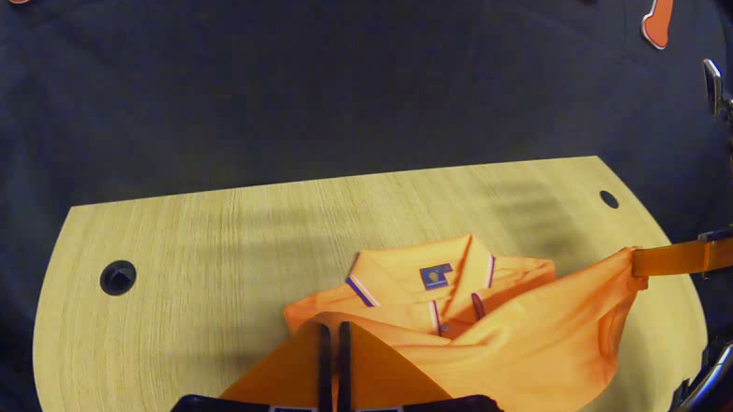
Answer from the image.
Query: What is the depth value of the orange polo shirt at (486, 333)?
Options: 138mm | 81mm | 235mm
Result: 235mm
Query: what is distance of the point at (501, 200) to the camera
Options: 712mm | 433mm
Result: 433mm
Query: camera to the pale wooden table at (186, 258) distance pls
Options: 302mm | 734mm | 470mm
Result: 302mm
Query: Estimate the camera's range to the black cloth wall at (299, 70).
Options: 263mm | 165mm | 422mm | 103mm
Result: 263mm
Query: Depth-wise, which is further back, the point at (499, 65) or the point at (431, 31)?
Options: the point at (431, 31) | the point at (499, 65)
Result: the point at (499, 65)
Query: does the camera sit more than 700mm from the point at (160, 283)
Options: Yes | No
Result: No
